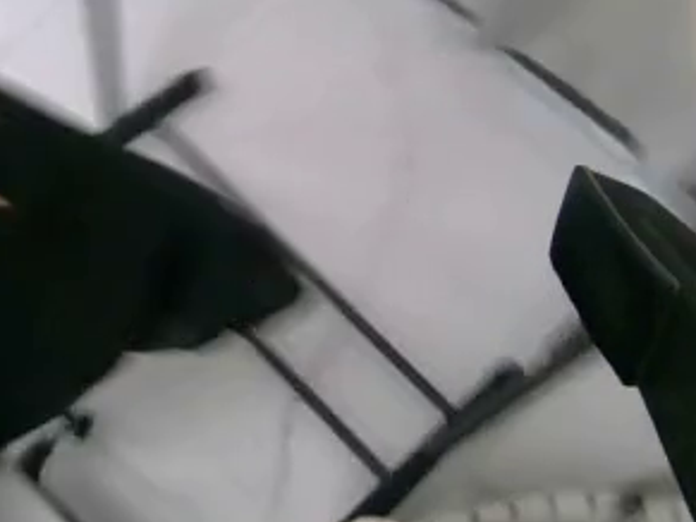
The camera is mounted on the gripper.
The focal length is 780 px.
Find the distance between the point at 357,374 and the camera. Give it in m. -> 1.22m.
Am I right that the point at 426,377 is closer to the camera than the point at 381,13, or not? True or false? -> True.
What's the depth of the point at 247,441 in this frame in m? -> 1.15m.
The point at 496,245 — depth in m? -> 1.37m.
